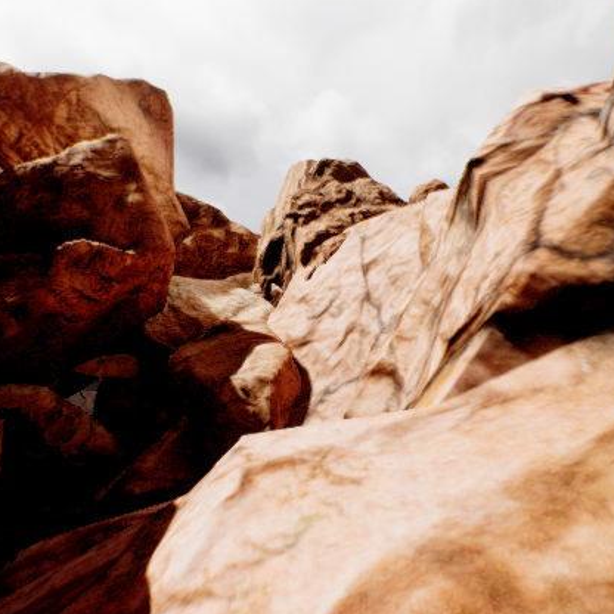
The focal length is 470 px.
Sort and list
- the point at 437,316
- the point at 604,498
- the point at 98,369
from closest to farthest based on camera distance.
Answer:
the point at 604,498, the point at 437,316, the point at 98,369

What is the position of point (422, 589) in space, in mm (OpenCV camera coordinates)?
(818, 1998, 3332)

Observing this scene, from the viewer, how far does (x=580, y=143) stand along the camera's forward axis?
750 centimetres

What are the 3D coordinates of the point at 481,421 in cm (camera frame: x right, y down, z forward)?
(183, 120, 498)

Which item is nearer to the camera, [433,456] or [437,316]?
[433,456]

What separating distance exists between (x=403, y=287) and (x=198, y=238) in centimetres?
2667

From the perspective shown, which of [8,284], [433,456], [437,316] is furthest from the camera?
[8,284]

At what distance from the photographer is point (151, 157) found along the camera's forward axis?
1559 inches

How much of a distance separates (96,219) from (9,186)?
186 inches

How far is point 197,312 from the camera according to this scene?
29450mm

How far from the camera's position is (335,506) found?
4.48m

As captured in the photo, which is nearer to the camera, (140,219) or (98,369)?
(140,219)

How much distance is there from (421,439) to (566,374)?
5.59 feet

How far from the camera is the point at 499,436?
15.3ft

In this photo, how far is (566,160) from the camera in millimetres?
7320

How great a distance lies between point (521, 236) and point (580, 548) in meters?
3.88

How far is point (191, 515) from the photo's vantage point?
5326mm

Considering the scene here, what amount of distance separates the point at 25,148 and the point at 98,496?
89.7 feet

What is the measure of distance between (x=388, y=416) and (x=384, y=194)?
101 ft

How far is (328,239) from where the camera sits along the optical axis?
91.0ft

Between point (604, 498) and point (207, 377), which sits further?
point (207, 377)

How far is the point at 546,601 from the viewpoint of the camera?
3158 millimetres

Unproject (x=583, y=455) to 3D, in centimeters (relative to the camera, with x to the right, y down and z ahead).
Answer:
(234, 125, 403)
